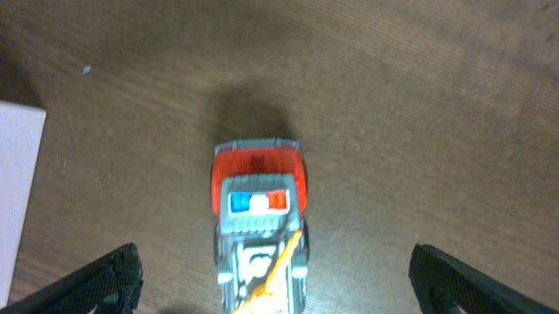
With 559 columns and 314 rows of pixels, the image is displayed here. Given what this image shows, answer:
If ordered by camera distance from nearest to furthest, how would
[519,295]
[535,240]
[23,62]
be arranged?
1. [519,295]
2. [23,62]
3. [535,240]

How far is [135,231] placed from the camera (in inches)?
8.26

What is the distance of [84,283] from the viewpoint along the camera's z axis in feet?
0.223

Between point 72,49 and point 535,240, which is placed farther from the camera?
point 535,240

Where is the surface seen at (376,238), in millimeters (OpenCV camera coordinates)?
(77, 65, 221)

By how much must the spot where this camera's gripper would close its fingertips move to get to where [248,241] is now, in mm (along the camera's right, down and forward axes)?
(-14, 9, 49)

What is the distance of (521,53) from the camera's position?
0.227 metres

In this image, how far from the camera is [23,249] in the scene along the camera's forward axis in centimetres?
20.4

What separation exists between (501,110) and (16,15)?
1.227 feet

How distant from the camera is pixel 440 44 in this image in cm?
22.2

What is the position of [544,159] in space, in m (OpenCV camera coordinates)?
(0.219, 0.003, 0.230)

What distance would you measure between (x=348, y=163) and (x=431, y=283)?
5.52 inches

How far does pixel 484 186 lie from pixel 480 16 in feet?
0.447

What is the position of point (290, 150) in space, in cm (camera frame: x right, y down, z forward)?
(0.8, -0.3, 17.7)

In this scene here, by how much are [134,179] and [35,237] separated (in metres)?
0.083

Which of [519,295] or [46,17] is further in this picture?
[46,17]

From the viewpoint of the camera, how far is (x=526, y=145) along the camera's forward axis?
228 millimetres

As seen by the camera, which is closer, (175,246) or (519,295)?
(519,295)

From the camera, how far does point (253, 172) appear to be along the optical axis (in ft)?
0.529

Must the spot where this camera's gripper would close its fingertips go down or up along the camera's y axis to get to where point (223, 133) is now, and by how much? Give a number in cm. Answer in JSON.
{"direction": "up", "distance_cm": 5.2}

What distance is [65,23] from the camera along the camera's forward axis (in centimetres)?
20.4

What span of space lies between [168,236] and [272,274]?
108 millimetres

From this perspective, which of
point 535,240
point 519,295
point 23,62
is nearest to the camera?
point 519,295

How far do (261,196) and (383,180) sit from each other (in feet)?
0.393

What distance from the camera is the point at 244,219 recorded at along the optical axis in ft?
0.473

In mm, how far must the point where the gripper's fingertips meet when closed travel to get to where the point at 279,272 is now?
49

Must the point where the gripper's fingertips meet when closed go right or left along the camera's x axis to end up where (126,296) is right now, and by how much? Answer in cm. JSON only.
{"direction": "left", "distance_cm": 4.6}
